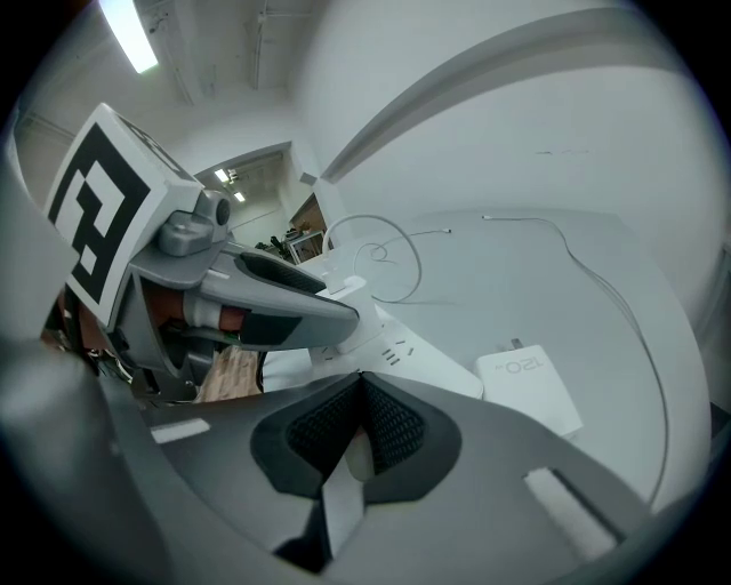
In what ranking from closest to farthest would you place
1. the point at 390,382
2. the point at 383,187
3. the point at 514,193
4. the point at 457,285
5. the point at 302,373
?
the point at 390,382, the point at 302,373, the point at 457,285, the point at 514,193, the point at 383,187

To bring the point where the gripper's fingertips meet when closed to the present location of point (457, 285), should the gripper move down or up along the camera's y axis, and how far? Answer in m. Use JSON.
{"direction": "up", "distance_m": 0.060}

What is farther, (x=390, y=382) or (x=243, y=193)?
(x=243, y=193)

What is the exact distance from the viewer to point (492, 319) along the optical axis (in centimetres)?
15.9

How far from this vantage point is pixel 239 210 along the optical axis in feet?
15.031

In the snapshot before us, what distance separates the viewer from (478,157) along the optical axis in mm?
674

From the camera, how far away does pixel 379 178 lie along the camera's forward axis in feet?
4.796

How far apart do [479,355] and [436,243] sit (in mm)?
354

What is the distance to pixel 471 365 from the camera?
12.6 centimetres

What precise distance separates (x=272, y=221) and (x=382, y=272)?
6158 millimetres

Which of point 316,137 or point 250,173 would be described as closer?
point 316,137

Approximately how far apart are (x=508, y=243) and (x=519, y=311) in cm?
23.3

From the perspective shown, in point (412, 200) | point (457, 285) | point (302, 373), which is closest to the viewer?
point (302, 373)

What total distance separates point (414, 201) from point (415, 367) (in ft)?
4.570

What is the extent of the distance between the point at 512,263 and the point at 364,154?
182.1 centimetres

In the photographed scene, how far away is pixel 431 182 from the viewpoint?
101.5 centimetres

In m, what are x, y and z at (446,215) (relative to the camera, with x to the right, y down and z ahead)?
(0.397, -0.369, 0.769)

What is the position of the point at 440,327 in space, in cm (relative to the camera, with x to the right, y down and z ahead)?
(8.2, 4.1, 17.8)

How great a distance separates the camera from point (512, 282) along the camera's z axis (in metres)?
0.196

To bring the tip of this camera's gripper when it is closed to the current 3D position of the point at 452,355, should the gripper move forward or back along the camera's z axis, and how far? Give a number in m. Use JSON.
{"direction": "forward", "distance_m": 0.035}

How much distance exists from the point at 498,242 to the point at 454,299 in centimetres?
23.9

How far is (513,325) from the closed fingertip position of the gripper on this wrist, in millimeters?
162

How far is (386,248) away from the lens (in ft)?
1.721

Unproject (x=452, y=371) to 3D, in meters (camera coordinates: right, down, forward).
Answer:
(0.058, 0.055, 0.101)

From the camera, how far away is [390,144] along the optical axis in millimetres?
1137

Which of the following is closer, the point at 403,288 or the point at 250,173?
the point at 403,288

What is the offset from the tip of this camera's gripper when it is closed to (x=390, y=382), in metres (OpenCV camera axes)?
(0.021, 0.000, -0.015)
